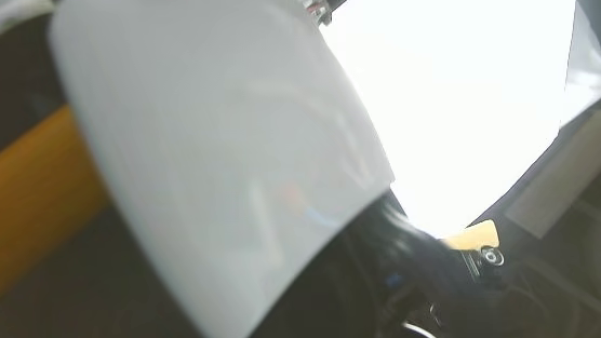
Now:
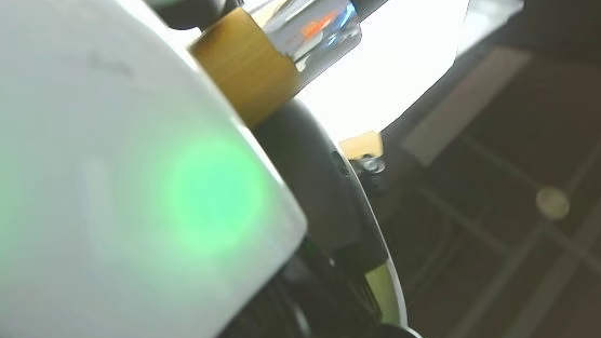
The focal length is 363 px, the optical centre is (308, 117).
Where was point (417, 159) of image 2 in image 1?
[527, 230]
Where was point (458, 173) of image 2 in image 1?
[580, 246]
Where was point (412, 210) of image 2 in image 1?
[528, 289]
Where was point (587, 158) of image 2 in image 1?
out of view
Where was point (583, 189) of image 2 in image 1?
out of view
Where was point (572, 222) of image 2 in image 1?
out of view
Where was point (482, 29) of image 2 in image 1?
[585, 100]
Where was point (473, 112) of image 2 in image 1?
[588, 176]
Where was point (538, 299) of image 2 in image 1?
out of view
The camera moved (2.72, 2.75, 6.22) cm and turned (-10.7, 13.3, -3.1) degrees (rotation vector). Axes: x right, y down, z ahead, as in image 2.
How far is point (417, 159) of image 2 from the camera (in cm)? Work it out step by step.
Match in image 1: (527, 230)
Lens distortion: too large to triangulate
Depth by eye: about 196.0 cm
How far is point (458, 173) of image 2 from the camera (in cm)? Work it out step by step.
Match in image 1: (580, 246)
Lens distortion: too large to triangulate
Depth by eye: about 193.8 cm
